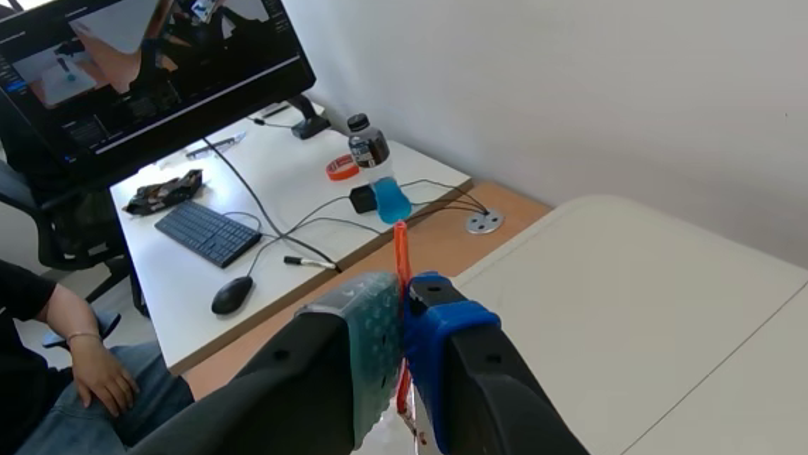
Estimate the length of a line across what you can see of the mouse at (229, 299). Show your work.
Real span ≈ 9.6 cm
Endpoints: (216, 313), (251, 278)
Span in the image = √((251 − 216)² + (313 − 278)²) = 49 px
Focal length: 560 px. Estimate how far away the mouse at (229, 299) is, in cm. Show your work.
Distance from the camera = focal length × real span / span in the image = 560 × 9.6 / 49 = 109.7 cm
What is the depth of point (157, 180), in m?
1.71
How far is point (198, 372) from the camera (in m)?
0.98
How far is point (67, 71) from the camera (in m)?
1.17
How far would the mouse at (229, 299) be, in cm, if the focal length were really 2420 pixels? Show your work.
Distance from the camera = focal length × real span / span in the image = 2420 × 9.6 / 49 = 474.1 cm
